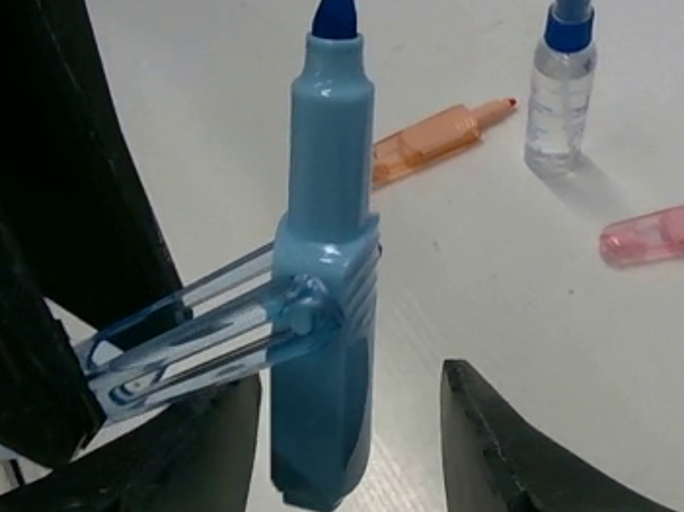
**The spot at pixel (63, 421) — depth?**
Estimated at 0.118 metres.

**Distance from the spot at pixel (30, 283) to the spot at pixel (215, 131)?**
Somewhere around 0.395 metres.

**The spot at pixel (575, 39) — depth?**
It's roughly 0.365 metres from the lens.

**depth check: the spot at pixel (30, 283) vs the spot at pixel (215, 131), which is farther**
The spot at pixel (215, 131) lies farther out.

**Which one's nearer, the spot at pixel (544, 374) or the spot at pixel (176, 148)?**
The spot at pixel (544, 374) is nearer.

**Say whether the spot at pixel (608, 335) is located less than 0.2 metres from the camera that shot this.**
No.

